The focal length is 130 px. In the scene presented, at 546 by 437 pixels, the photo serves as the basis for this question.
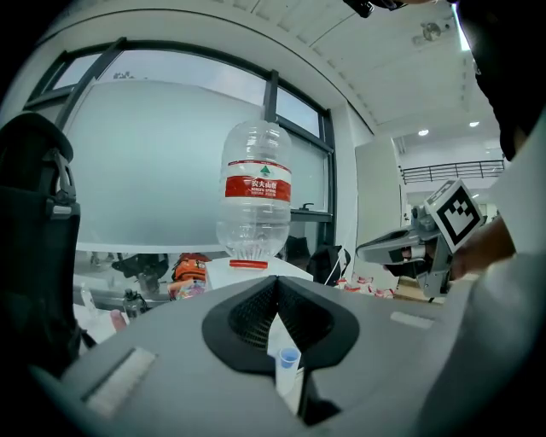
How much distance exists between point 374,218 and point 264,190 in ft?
3.874

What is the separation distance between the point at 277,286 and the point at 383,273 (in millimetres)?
1301

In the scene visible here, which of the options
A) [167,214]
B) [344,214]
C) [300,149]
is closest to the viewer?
[167,214]

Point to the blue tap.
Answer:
[290, 356]

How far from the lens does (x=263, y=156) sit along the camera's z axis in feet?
1.056

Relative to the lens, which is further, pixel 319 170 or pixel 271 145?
pixel 319 170

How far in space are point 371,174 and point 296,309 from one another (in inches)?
55.80

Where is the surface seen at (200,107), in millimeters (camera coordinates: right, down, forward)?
(-520, -771, 668)

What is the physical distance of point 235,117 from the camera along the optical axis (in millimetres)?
809

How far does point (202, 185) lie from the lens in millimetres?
731

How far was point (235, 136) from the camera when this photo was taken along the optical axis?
332mm

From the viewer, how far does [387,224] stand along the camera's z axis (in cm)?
91.8

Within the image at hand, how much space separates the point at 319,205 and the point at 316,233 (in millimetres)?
374

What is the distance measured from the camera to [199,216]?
72.9 centimetres

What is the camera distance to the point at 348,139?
123.6cm

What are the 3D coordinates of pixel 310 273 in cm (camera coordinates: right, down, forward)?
(30.7, 50.0, 105.2)

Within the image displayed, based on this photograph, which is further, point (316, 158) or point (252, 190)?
point (316, 158)

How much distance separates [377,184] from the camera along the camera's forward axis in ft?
3.287
